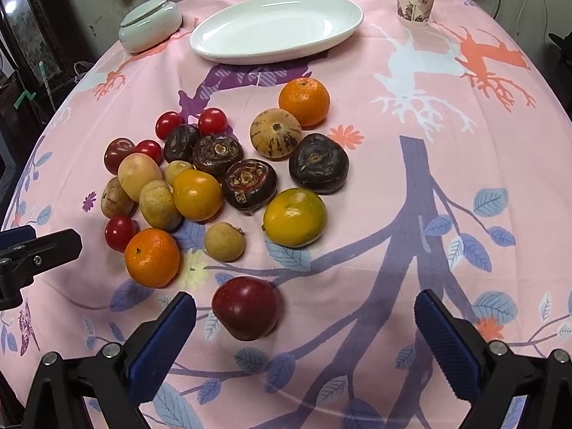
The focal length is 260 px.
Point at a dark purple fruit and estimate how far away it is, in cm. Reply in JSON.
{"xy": [317, 165], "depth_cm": 19.1}
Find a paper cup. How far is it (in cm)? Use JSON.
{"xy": [410, 12], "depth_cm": 29.6}
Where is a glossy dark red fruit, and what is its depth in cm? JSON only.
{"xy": [246, 304], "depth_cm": 14.2}
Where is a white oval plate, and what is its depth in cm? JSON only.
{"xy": [279, 27], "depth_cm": 32.7}
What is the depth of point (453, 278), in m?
0.167
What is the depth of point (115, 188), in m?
0.190
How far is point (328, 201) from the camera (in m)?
0.200
